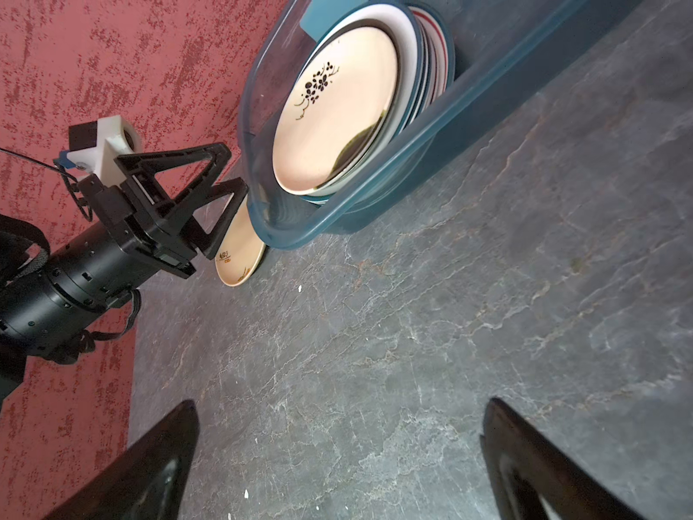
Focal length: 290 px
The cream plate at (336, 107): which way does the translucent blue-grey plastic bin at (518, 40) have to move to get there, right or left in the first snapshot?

left

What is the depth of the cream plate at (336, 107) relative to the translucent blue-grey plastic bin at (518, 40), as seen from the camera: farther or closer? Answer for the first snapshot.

farther

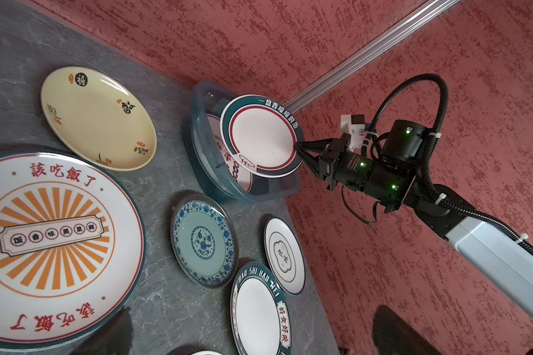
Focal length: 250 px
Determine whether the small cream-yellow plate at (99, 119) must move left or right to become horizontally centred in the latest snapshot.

right

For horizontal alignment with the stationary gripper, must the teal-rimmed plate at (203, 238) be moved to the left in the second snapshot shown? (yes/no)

no

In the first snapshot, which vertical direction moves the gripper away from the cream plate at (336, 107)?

down

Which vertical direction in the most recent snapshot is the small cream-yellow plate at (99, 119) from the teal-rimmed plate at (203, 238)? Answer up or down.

up

